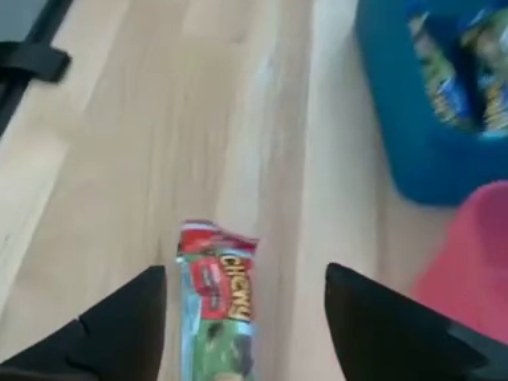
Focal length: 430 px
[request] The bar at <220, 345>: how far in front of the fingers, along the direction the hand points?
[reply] 0.055 metres
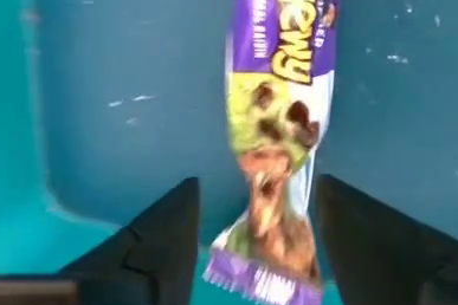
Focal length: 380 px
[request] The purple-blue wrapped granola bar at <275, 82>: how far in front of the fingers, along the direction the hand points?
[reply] 0.007 metres
